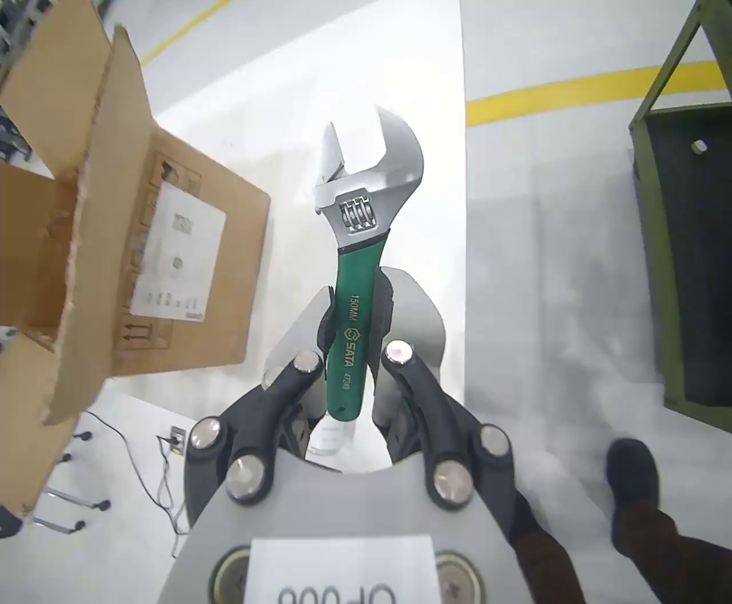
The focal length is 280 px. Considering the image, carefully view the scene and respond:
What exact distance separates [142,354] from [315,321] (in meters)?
0.238

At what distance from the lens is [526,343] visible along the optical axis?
29.02 inches

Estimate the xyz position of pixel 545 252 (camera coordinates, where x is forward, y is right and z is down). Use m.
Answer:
(0.747, 0.538, -0.111)

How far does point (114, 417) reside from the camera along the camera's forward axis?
1.508 m

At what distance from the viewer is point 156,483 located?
1267 mm

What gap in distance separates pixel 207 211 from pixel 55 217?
1.042 feet

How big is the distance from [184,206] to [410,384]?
0.283m

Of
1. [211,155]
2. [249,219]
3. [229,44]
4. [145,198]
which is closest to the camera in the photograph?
[145,198]

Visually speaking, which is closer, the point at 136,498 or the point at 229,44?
the point at 136,498

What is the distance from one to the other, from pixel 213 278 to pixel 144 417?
61.61 inches

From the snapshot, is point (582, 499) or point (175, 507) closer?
point (582, 499)

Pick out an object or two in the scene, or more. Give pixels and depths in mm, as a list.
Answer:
- adjustable wrench (367, 189): 112 mm

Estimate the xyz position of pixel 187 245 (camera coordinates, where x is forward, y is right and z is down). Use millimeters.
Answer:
(273, -167, -47)

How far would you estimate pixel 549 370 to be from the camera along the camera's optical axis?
70.2 cm

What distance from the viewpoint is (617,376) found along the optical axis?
633 mm

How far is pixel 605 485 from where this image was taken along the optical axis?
1.983 ft

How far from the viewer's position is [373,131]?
0.321 metres

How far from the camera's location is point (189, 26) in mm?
1847
